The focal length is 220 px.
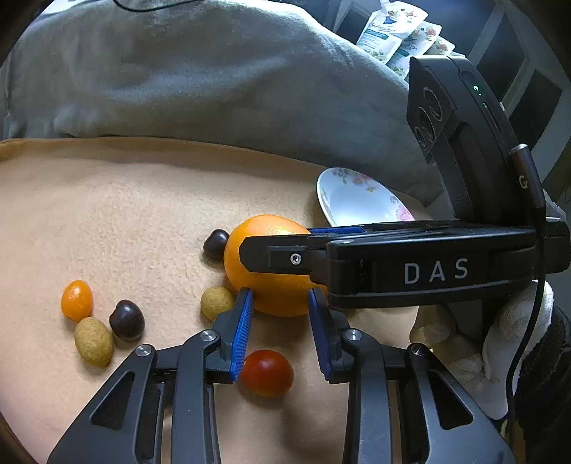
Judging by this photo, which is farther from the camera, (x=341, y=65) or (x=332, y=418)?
(x=341, y=65)

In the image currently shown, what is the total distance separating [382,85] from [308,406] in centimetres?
33.0

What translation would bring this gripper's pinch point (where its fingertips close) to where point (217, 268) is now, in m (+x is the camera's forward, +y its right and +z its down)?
(0.031, -0.048, -0.011)

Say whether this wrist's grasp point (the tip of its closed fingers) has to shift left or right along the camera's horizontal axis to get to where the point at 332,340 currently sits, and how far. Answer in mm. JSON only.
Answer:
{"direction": "right", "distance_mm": 19}

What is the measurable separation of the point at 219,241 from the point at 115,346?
0.108 metres

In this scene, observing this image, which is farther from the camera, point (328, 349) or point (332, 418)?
point (332, 418)

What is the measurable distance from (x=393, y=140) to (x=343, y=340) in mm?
306

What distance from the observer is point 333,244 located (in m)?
0.060

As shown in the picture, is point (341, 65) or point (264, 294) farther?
point (341, 65)

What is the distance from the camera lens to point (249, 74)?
0.543 ft

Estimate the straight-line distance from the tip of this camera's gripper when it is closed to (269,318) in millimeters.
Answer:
34

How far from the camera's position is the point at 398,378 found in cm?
6.2

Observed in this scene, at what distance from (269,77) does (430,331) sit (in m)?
0.237

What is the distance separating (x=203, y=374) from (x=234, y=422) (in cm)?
8.0

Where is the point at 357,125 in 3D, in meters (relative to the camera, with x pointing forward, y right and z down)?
(0.246, 0.097, -0.144)

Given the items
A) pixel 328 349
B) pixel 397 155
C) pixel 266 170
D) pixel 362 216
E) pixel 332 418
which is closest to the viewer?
pixel 328 349

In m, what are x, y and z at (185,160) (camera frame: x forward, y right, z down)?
(0.213, -0.104, -0.084)

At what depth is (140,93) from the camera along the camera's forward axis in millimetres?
144

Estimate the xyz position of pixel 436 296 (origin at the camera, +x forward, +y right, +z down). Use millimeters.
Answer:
(48, 43, 16)

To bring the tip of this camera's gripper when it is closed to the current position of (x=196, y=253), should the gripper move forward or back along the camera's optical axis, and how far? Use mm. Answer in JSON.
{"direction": "forward", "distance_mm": 31}

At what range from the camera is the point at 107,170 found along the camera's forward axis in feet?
0.544

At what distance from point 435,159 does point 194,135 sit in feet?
0.730

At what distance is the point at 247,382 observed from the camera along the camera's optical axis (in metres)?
0.105

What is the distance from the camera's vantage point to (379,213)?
0.956 ft

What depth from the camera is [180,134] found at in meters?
0.201

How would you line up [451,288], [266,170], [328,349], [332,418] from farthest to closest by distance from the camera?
1. [266,170]
2. [332,418]
3. [328,349]
4. [451,288]

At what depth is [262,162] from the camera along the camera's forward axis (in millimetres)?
249
